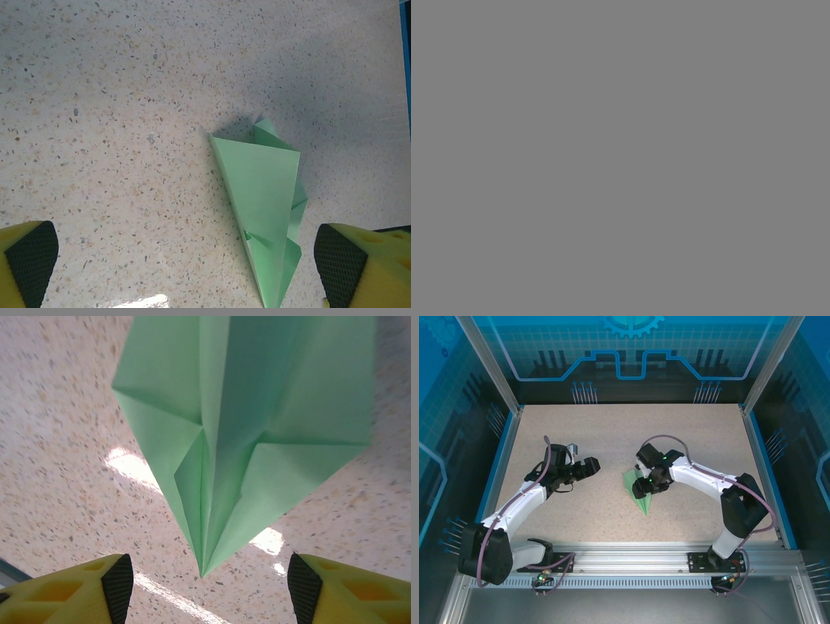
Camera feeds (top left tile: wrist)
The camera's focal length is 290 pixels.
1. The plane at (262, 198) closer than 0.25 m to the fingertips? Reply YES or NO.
YES
